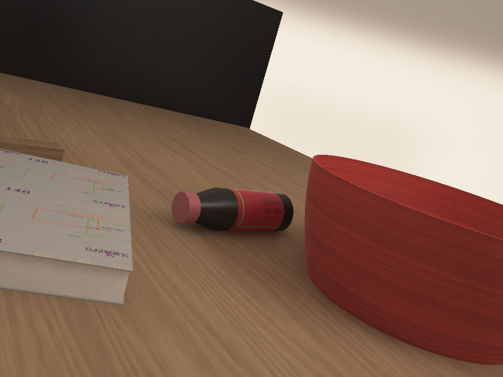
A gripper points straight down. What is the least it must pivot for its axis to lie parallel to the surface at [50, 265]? 0°
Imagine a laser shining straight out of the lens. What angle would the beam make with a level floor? 12°
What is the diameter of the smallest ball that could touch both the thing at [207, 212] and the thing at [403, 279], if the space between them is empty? 0.03 meters
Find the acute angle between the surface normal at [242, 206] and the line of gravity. 61°
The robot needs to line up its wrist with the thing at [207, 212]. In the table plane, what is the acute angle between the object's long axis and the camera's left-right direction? 40°
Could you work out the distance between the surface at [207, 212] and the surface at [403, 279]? 0.20 meters
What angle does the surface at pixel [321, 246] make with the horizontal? 73°
